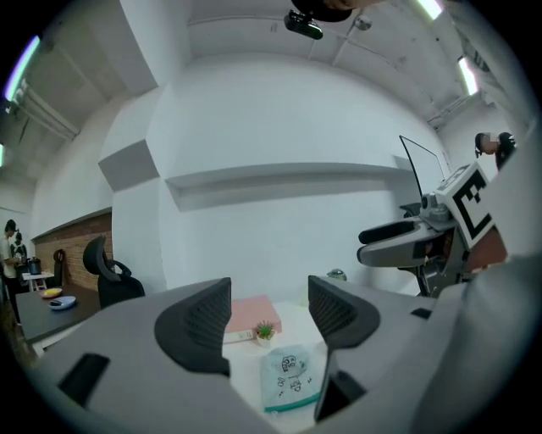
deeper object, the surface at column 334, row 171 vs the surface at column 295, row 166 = surface at column 334, row 171
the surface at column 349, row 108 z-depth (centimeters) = 78.9
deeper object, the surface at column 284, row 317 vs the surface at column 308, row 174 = surface at column 308, row 174
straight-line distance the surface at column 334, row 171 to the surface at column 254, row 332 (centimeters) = 97.5
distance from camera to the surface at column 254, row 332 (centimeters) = 34.9
